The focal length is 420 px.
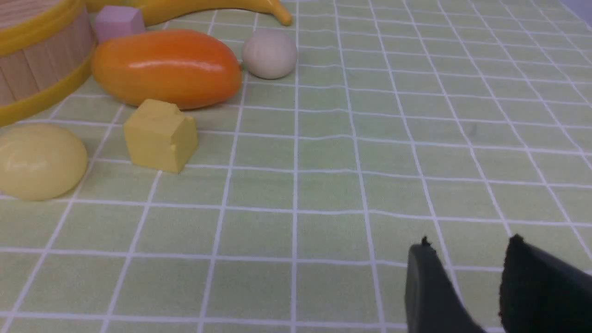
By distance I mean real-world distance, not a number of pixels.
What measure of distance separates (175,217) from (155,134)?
0.186 ft

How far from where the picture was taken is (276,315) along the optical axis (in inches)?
8.98

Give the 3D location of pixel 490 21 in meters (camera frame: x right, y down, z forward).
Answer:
(0.232, -0.192, 0.529)

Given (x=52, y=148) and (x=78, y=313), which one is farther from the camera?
(x=52, y=148)

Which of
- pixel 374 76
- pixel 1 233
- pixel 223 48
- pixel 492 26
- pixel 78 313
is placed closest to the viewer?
pixel 78 313

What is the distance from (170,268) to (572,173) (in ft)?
1.008

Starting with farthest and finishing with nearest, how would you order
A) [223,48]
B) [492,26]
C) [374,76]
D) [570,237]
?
1. [492,26]
2. [374,76]
3. [223,48]
4. [570,237]

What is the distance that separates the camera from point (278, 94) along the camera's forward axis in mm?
383

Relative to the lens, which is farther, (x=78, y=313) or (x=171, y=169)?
(x=171, y=169)

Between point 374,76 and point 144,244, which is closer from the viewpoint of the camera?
point 144,244

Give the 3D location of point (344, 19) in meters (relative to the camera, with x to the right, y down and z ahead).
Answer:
(0.047, -0.187, 0.507)

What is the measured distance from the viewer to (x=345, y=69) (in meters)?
0.423

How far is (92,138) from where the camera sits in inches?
12.58

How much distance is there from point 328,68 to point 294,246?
223 mm

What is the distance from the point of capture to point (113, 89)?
33.0cm

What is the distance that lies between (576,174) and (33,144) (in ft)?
1.273

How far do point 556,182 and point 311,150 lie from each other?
190 millimetres

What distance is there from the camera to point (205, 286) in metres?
0.237

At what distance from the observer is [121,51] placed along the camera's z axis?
0.325 metres

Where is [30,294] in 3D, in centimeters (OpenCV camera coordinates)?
(-14.7, 6.5, 22.6)

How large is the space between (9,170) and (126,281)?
0.101m

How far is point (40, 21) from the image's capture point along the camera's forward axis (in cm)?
31.3

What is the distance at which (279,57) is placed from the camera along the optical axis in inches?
15.11
